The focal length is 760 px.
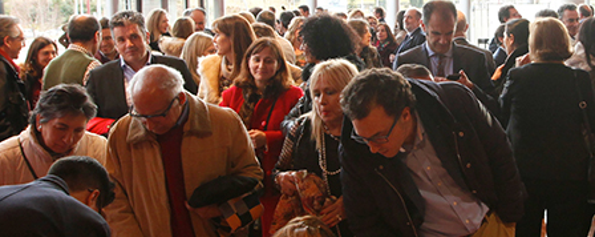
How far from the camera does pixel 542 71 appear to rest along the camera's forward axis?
3289 millimetres

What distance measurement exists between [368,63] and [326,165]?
88.8 inches

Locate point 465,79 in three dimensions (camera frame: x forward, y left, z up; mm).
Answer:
(3693, -818, 191)

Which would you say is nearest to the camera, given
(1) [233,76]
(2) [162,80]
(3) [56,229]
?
(3) [56,229]

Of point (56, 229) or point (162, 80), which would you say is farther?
point (162, 80)

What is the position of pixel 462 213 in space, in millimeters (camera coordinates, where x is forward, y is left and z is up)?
(2678, -585, -336)

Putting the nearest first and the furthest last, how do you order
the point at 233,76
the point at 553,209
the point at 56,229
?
1. the point at 56,229
2. the point at 553,209
3. the point at 233,76

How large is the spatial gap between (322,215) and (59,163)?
41.5 inches

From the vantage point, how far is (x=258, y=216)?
112 inches

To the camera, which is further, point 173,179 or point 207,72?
point 207,72

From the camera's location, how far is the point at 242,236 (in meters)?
3.12

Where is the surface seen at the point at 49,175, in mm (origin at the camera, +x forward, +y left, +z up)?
(2036, 651, -149)

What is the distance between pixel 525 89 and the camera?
3.30 meters

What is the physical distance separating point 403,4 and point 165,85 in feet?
42.9

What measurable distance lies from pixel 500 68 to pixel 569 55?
1.39 metres

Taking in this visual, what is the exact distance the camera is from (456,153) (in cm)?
264

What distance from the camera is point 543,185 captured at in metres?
3.29

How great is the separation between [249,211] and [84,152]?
0.64 meters

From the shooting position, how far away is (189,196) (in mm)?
2834

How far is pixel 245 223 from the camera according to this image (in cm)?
282

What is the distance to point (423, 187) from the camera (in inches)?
106

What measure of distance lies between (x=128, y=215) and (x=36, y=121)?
48 centimetres

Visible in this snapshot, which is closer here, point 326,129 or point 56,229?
point 56,229
